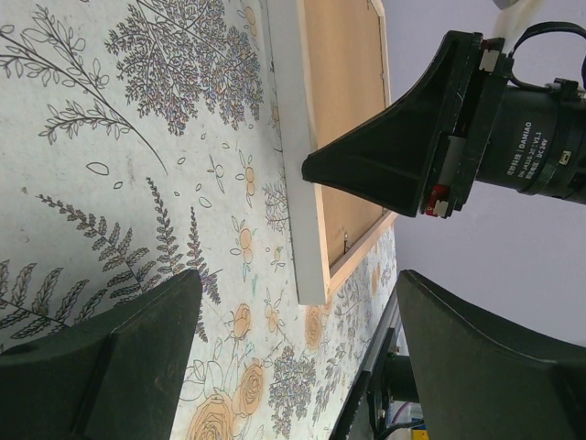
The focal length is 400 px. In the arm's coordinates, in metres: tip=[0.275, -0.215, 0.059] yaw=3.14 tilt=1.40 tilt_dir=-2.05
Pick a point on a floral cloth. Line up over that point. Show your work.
Floral cloth: at (100, 178)
Spot straight below the gripper: (186, 276)
Offset right in the image ≈ -0.049 m
Offset up in the image ≈ 0.029 m
Image right, in the arm's axes = (cos(yaw), sin(yaw)) = (cos(3.14), sin(3.14)) = (-1.000, 0.002)
Image up, in the arm's axes = (-sin(yaw), cos(yaw)) = (-0.002, -1.000)
Move = offset right × image right + offset up × image up = -0.049 × (-1.000, 0.002) + 0.029 × (-0.002, -1.000) = (0.049, -0.029) m
Target = tip + move = (0.275, -0.215) + (0.049, -0.029) = (0.324, -0.244) m
Length of the move = √(0.049² + (-0.029)²) = 0.057 m
Lined up to begin with (within 0.02 m)? 0.057 ≥ 0.02, so no
